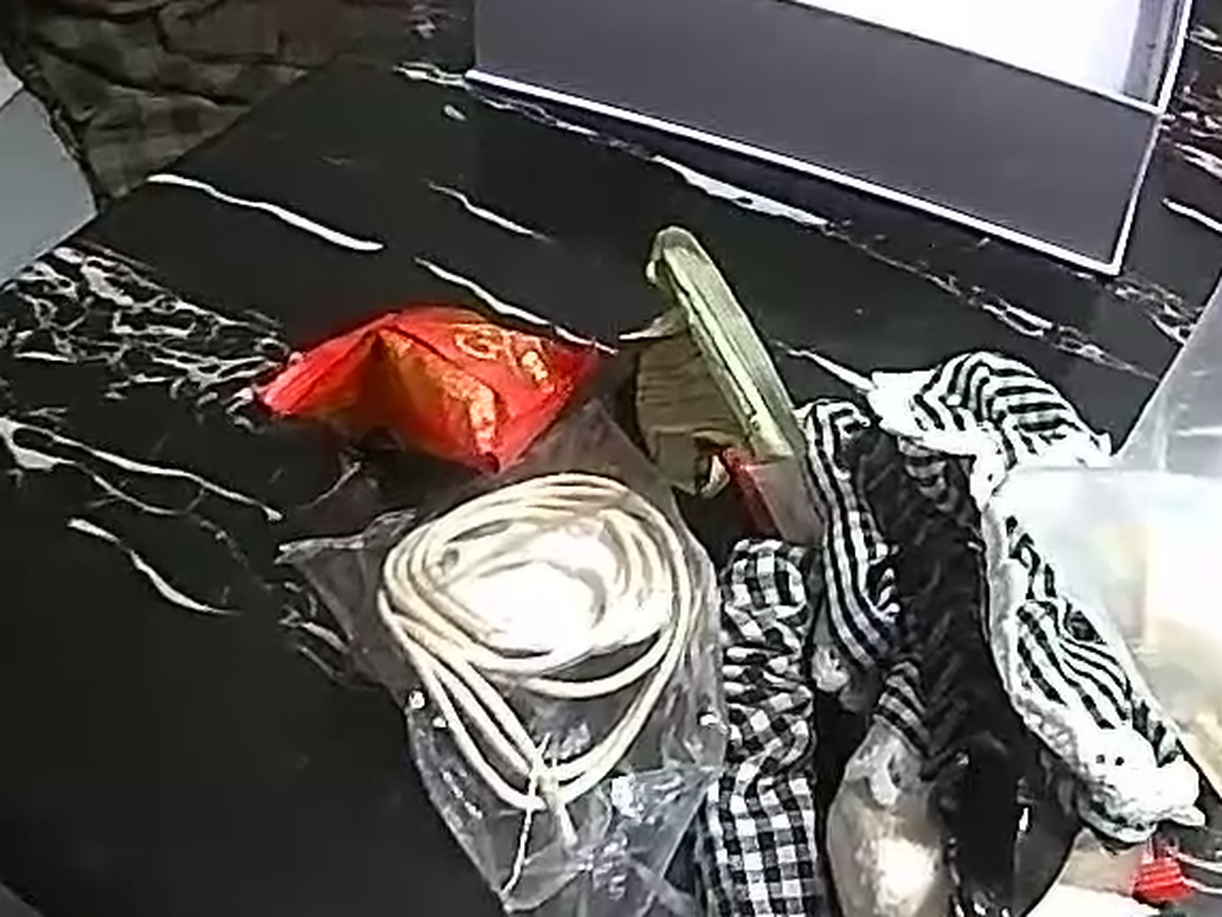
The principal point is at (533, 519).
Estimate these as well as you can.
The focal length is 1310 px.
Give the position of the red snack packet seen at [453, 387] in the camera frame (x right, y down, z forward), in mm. (-19, -33, 288)
